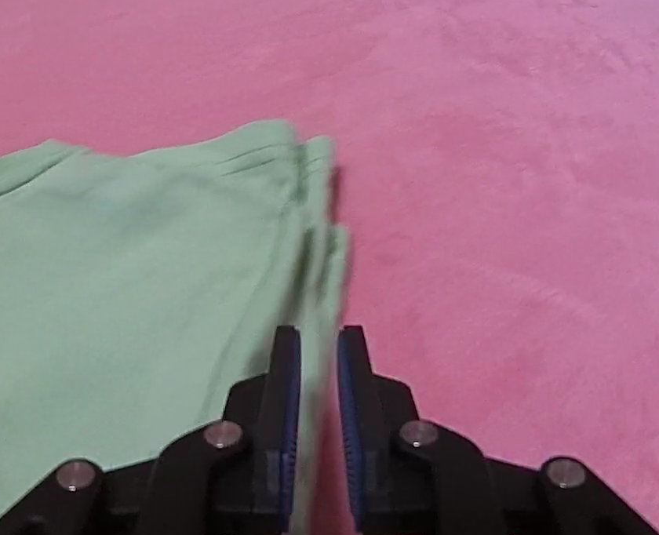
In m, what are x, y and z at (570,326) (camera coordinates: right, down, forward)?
(0.092, 0.025, 0.168)

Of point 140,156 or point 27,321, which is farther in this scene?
point 140,156

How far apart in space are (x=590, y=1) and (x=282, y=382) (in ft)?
1.038

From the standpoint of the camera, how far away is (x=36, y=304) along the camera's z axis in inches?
7.30

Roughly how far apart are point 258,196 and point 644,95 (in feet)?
0.719

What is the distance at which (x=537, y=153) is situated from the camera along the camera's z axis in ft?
0.674

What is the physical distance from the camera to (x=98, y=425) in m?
0.160

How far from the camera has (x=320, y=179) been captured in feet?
0.655

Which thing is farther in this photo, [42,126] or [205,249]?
[42,126]

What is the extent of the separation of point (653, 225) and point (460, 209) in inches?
3.67

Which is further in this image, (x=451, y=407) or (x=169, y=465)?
(x=451, y=407)

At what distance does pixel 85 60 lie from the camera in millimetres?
289

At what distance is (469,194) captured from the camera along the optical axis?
7.86 inches

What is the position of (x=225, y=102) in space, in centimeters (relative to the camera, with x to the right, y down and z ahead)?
(-5.6, -8.8, 24.4)

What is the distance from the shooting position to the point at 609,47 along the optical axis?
9.20 inches

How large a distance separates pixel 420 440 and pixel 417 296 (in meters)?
0.104

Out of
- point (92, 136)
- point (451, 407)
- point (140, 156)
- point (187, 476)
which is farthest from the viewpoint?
point (92, 136)

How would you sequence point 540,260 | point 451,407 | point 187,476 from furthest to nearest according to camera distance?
1. point 540,260
2. point 451,407
3. point 187,476

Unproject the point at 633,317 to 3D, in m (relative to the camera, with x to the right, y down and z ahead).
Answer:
(0.122, 0.023, 0.166)

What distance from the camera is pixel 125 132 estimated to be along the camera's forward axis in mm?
244

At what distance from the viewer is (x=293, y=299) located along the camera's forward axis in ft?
0.572

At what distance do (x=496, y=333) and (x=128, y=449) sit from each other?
0.460 feet

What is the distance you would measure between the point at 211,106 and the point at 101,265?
0.354 ft
